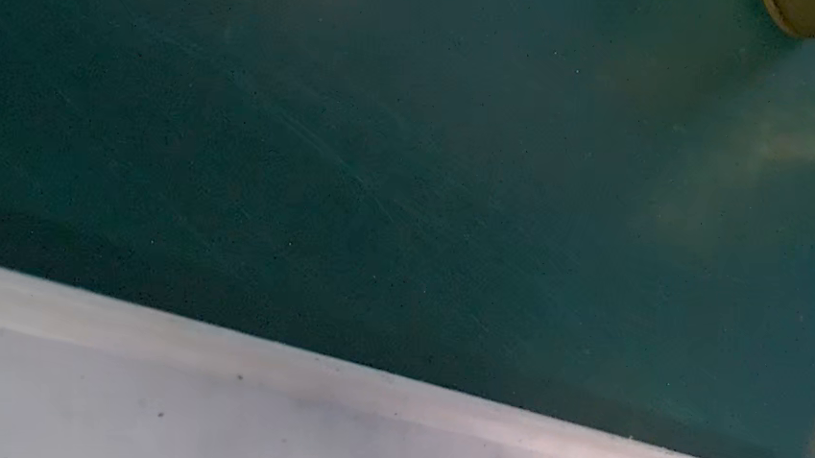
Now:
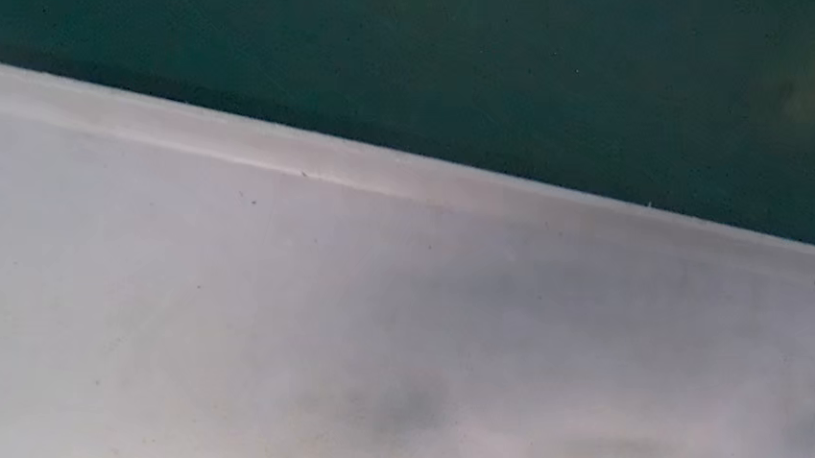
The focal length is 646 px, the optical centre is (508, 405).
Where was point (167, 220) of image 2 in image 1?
[10, 444]
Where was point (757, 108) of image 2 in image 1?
[704, 323]
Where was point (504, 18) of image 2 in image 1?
[491, 198]
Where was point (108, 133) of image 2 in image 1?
out of view
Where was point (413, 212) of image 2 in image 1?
[375, 430]
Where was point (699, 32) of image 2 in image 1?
[666, 240]
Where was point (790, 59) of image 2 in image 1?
[732, 276]
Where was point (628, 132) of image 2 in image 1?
[598, 339]
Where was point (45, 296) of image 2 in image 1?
out of view
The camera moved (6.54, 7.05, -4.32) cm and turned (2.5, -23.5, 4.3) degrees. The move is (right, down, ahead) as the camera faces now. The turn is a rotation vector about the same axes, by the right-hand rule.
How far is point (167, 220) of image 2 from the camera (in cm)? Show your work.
In image 1: (10, 444)
Lens distortion: small, but non-square pixels can throw off triangulation
Depth by eye ≈ 19.5 cm
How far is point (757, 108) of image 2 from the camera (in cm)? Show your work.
In image 1: (704, 323)
Lens distortion: small, but non-square pixels can throw off triangulation
Depth by eye ≈ 22.6 cm
